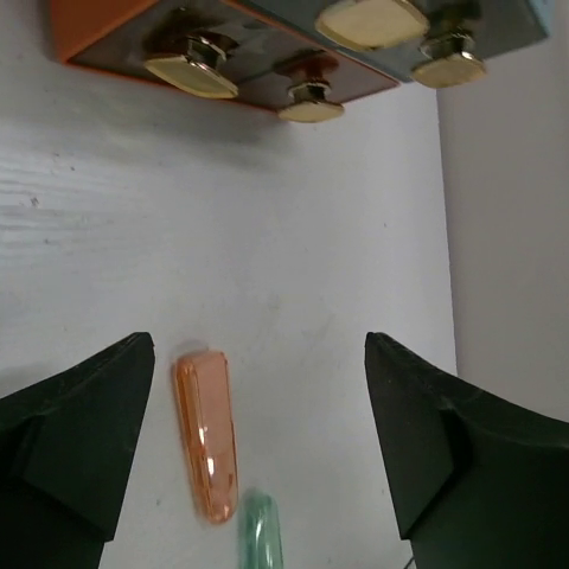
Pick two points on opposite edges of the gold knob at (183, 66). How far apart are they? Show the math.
Real span ≈ 2.8 cm
Endpoints: (145, 66), (218, 66)
Span in the image = 218 - 145 = 73 px
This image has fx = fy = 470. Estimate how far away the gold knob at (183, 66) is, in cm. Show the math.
Distance from the camera = focal length × real span / span in the image = 470 × 2.8 / 73 = 18.0 cm
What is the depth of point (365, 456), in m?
0.365
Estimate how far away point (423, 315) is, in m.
0.478
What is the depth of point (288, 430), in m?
0.286
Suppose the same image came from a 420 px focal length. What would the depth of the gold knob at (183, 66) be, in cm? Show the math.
Distance from the camera = focal length × real span / span in the image = 420 × 2.8 / 73 = 16.1 cm
